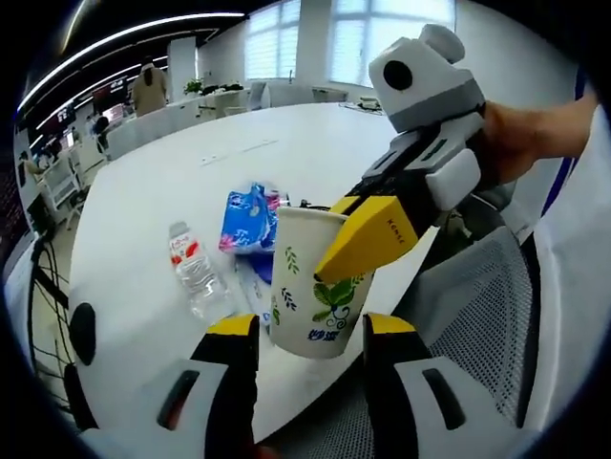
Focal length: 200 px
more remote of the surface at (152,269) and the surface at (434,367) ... The surface at (152,269).
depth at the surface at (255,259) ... 27 centimeters.
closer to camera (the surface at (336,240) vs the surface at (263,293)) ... The surface at (336,240).
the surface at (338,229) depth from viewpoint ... 9 centimeters.
